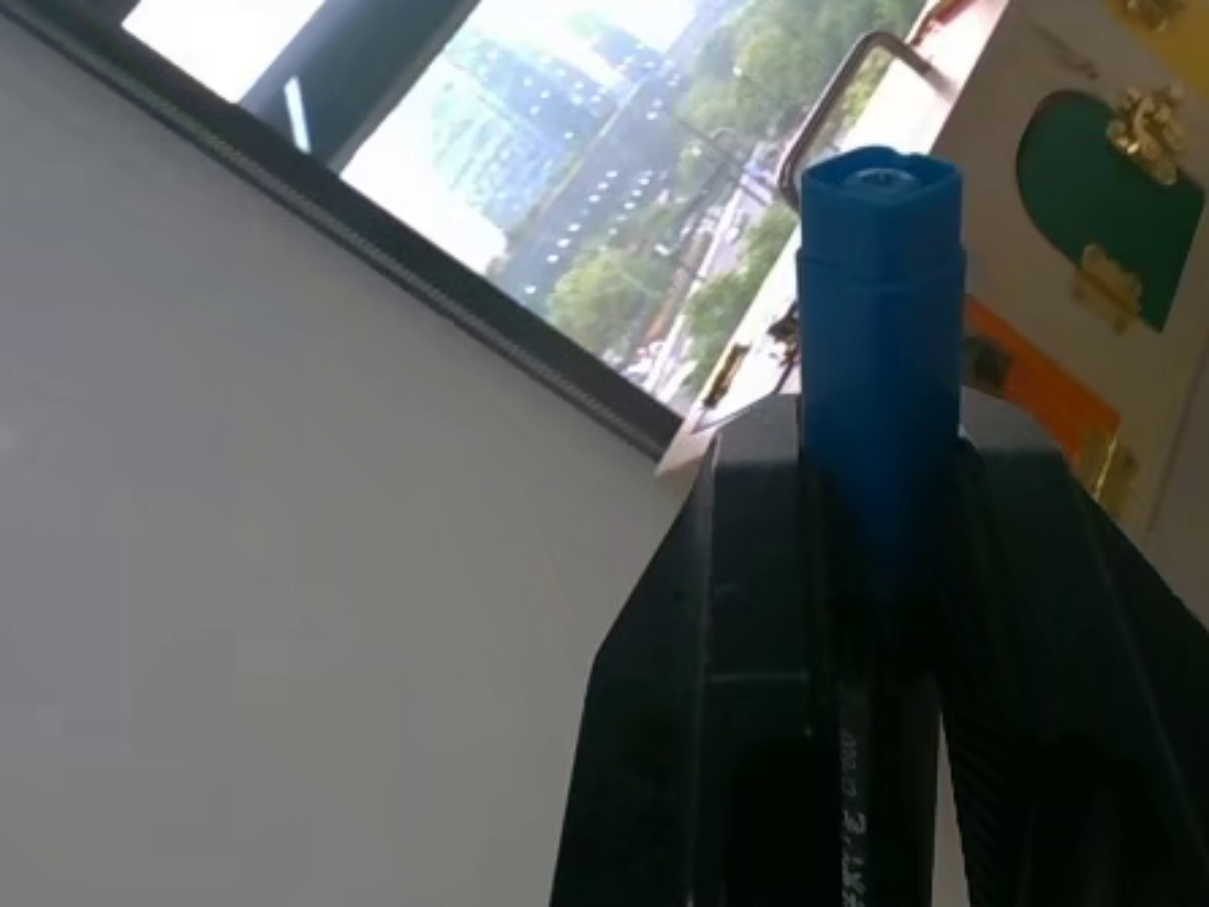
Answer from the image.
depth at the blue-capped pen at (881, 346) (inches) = 3.0
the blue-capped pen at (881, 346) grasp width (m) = 0.011
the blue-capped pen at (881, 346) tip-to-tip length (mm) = 34
